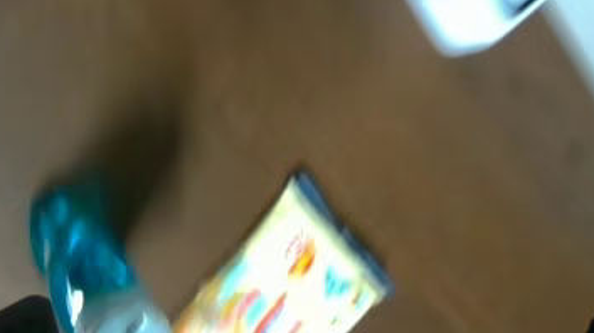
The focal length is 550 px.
1. If this were one lens of a stereo pair, which would show the smaller disparity between left and right images: the yellow snack packet seen at (256, 323) or the small blue bottle seen at (88, 281)?
the yellow snack packet
2. Reading the scene right to left like a line of text, which comes first, the yellow snack packet seen at (256, 323) or the small blue bottle seen at (88, 281)?
the yellow snack packet
3. To move the small blue bottle seen at (88, 281) onto the spot of the yellow snack packet seen at (256, 323) by the shortest path, which way does it go in the image, left or right?
right
4. Suppose a leash fixed at the camera lets a toy go as far as the yellow snack packet seen at (256, 323) at most. Could the toy get to the small blue bottle seen at (88, 281)?
yes
